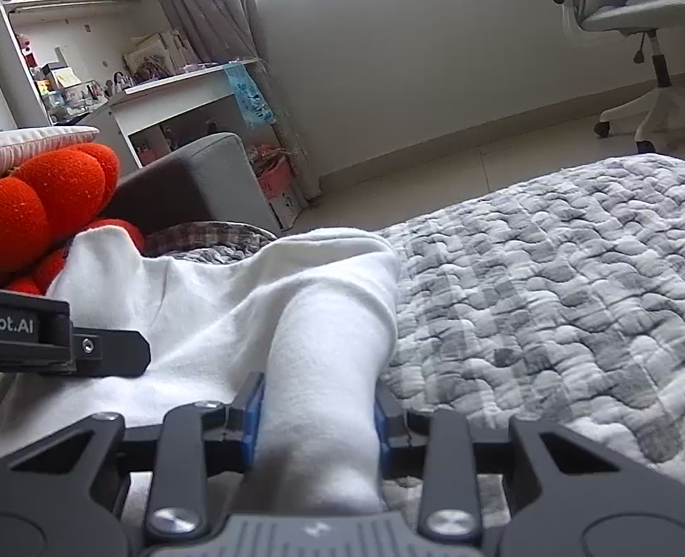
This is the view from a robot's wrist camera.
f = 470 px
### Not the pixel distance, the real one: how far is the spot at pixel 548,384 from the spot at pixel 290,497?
It comes to 5.1 inches.

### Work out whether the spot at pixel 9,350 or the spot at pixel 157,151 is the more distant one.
The spot at pixel 157,151 is the more distant one.

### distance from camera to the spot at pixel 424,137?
It's roughly 82.3 inches from the lens.

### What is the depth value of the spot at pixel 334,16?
It's about 74.5 inches away.

